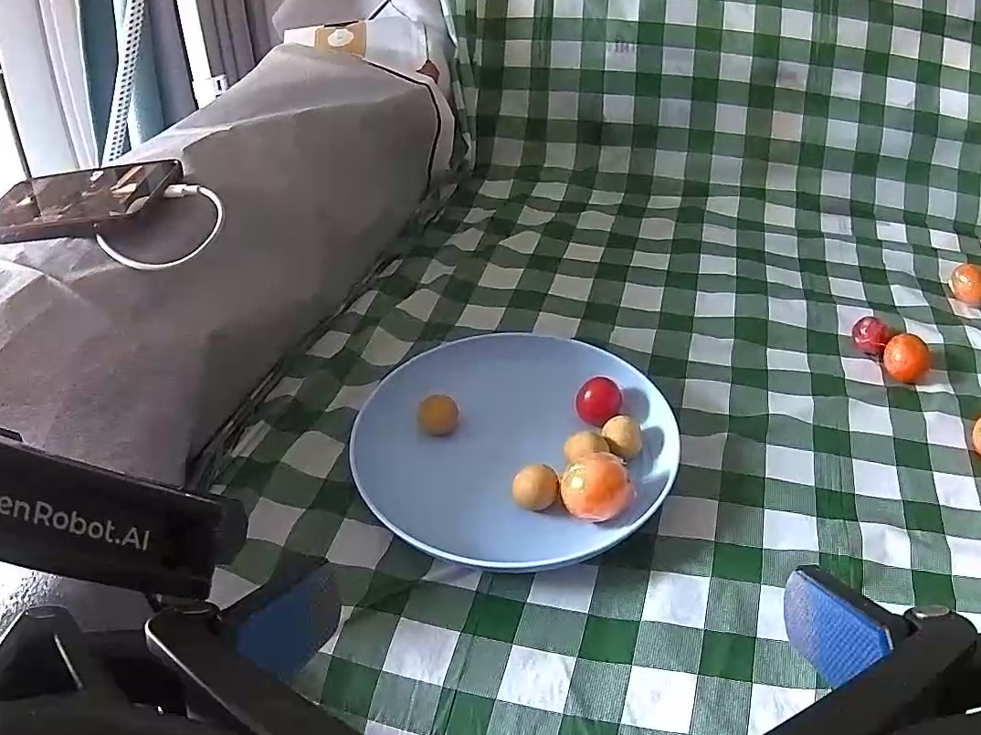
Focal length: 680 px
### Is less or more of the red fruit at pixel (x=868, y=333) found on the photo's left half than on its right half?
less

### Pushing the red fruit at pixel (x=868, y=333) from its left side in the image, would it travel toward the middle or the edge of the photo?
the edge

